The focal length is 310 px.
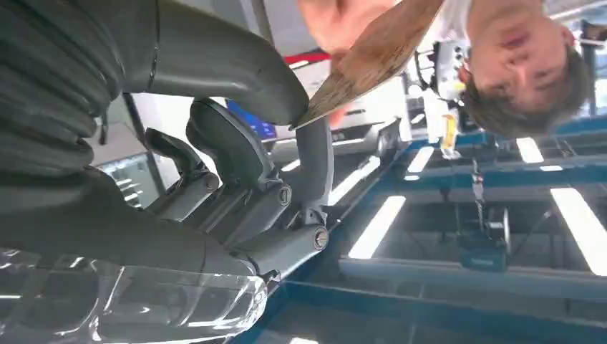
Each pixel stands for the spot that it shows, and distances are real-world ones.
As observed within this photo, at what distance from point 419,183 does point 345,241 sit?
142.1cm

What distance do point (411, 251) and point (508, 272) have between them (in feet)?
3.388

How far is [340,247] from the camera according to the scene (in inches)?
120.40

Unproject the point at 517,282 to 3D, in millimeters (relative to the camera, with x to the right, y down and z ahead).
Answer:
(1374, 695, 1976)

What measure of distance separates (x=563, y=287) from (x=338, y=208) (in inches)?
81.55

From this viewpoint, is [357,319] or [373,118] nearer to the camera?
[357,319]

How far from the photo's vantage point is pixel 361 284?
8.540 ft

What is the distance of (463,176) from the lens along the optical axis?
146.86 inches

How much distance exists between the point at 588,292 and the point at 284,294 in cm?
201.6

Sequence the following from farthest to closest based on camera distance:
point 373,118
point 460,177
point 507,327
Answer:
1. point 373,118
2. point 460,177
3. point 507,327

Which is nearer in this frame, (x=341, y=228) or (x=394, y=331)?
(x=394, y=331)

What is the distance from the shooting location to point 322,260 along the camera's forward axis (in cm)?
292.8

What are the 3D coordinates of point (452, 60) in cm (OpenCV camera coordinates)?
(84.3, -64.4, 174.3)

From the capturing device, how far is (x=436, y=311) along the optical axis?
2.038 meters

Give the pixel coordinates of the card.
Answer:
(372,57)

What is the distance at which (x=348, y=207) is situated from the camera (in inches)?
138.50

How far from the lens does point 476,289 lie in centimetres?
212.5

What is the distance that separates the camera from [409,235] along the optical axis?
10.709 feet
